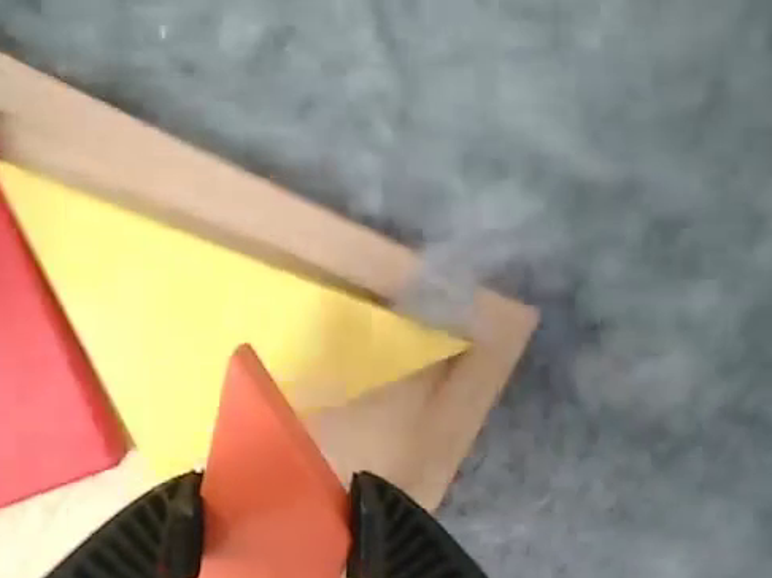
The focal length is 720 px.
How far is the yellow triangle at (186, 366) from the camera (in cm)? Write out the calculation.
Real size: about 4.6 cm
Opposite edges: (150, 461), (230, 251)
Size in pixels = sqrt((230 - 150)^2 + (461 - 251)^2) = 225 px
Depth = focal length * real size / size in pixels = 720 * 4.6 / 225 = 14.7 cm
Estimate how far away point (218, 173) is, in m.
0.13
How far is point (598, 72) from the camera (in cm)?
13.6
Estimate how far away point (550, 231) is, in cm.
14.4
